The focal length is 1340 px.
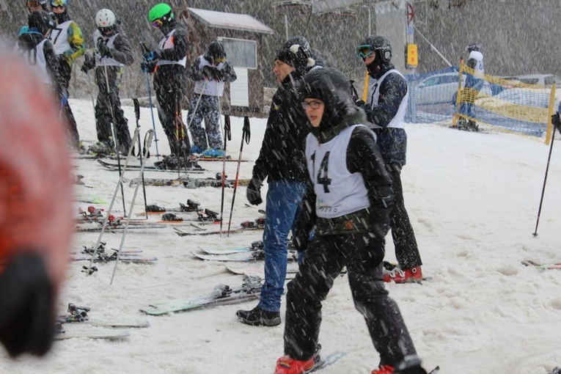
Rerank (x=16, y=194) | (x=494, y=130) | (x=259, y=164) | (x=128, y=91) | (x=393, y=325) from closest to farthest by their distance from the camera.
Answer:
(x=16, y=194) → (x=393, y=325) → (x=259, y=164) → (x=494, y=130) → (x=128, y=91)

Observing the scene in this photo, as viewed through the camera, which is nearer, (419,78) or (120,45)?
(120,45)

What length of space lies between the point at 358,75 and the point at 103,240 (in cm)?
4537

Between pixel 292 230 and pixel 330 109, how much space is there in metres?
1.80

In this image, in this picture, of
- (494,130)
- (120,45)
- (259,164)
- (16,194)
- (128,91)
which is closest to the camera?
(16,194)

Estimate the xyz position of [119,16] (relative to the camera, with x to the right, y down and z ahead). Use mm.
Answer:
(-5306, -5607, 44125)

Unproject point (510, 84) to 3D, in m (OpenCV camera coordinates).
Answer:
(6.59, -2.93, 38.37)

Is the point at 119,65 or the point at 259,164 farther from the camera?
the point at 119,65

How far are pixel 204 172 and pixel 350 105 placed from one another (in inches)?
577

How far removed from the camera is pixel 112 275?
37.8ft

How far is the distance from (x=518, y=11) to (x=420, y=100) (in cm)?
3316

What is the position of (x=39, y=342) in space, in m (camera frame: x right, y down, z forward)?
(-0.35, 0.23, 1.94)

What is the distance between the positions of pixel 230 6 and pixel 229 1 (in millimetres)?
228

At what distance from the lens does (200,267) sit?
13078mm

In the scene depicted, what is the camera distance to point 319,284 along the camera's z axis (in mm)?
7527

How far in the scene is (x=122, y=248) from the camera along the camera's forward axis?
1383 cm

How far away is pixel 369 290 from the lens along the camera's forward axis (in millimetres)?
7289

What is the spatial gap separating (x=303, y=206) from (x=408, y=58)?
30195 mm

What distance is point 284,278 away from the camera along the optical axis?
10.0m

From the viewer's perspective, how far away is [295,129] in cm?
988

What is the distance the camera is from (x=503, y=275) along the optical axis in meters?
12.5

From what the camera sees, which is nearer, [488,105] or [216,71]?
[216,71]

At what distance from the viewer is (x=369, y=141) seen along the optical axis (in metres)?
7.49
